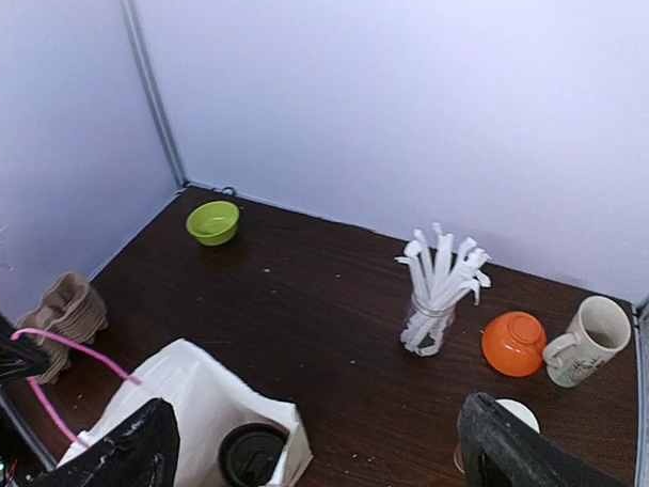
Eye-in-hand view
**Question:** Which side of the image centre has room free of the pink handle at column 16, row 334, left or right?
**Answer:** right

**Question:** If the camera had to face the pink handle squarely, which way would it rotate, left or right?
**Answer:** left

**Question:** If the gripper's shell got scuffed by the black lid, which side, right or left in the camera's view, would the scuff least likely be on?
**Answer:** right

